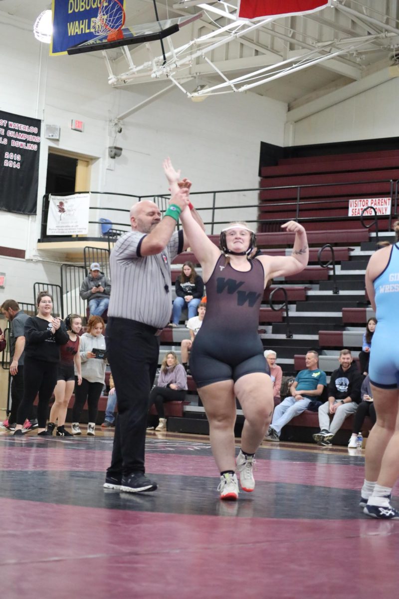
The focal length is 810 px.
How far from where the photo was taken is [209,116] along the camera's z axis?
21781 mm

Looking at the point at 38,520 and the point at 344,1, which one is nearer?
the point at 38,520

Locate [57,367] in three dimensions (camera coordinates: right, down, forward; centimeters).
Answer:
(-167, 80, 948)

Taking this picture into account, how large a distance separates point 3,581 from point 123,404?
222 centimetres

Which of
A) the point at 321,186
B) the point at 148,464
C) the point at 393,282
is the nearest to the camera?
the point at 393,282

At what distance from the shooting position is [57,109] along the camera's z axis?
19.2 metres

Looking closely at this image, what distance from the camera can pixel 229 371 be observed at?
426 cm

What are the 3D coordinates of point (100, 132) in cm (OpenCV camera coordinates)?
(-246, -415, 2003)

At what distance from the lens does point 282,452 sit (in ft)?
28.2

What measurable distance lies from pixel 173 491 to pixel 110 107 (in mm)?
17008

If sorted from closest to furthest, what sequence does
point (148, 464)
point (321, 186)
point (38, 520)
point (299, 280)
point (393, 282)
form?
point (38, 520)
point (393, 282)
point (148, 464)
point (299, 280)
point (321, 186)

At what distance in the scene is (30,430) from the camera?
9.71 meters

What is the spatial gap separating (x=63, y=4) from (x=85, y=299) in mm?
5645

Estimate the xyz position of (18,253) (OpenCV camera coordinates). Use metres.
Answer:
(-4.18, -1.06, 18.56)

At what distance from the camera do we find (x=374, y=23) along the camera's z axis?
645 inches

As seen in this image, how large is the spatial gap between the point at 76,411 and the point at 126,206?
406 inches

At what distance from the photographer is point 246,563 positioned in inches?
98.5

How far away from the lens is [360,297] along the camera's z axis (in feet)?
44.9

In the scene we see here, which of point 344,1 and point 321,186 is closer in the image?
point 344,1

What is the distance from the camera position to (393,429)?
4062mm

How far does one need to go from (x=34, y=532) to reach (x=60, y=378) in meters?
7.35

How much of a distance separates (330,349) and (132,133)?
9724 mm

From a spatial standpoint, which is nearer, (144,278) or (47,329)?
(144,278)
